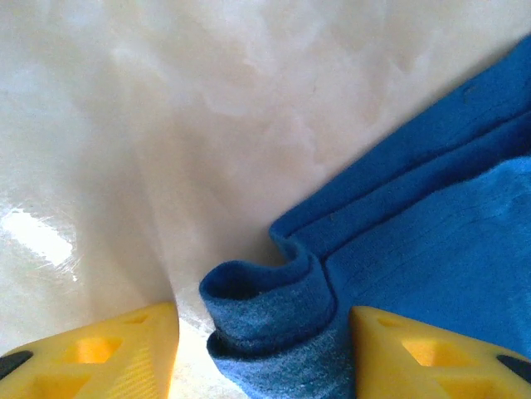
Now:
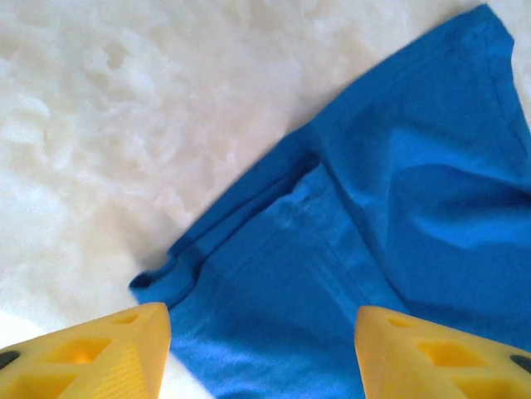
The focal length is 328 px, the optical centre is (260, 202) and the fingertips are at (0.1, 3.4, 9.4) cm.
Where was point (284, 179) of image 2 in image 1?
[510, 124]
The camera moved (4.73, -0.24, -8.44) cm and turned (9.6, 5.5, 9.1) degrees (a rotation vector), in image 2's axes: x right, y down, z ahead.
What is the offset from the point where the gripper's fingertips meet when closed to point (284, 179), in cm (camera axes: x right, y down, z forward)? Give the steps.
Match in image 1: (510, 124)
Lens distortion: small
Without the rotation = (510, 124) rotated by (-9.6, -5.5, -9.1) degrees = (447, 151)
Disparity in x = 447 - 284 = 163 px
Pixels from centre = 447 - 260 = 187 px
Depth = (focal length × move right - pixels from centre × move ahead) / disparity = (328 × 4.73 - 187 × (-8.44)) / 163 = (1551.44 - (-1578.28)) / 163 = 3129.72 / 163 = 19.2 cm
Right of the camera = (x - centre x) × depth / focal length = (284 - 260) × 19.2 / 328 = 1.4 cm
Down from the camera = (y - centre y) × depth / focal length = (179 - 202) × 19.2 / 328 = -1.3 cm
From the fingertips = (right, down, depth) - fingertips = (1.4, -1.3, 19.2) - (0.1, 3.4, 9.4) = (1.3, -4.7, 9.8) cm
If I closed now, would that point be between the fingertips? no
